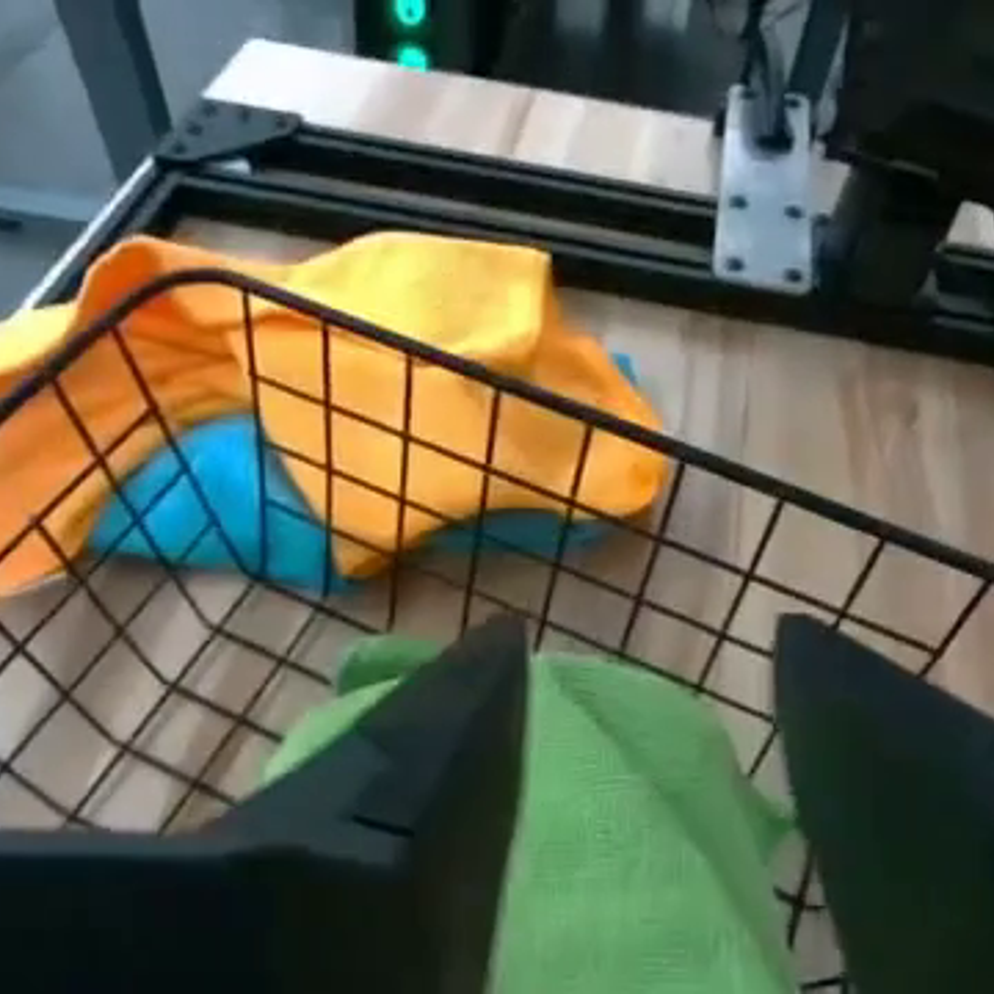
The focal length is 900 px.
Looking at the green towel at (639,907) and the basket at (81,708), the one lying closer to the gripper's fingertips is the green towel.
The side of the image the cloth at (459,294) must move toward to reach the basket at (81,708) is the left.
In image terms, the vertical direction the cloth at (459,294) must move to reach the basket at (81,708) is down.
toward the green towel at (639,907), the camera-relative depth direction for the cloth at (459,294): closer
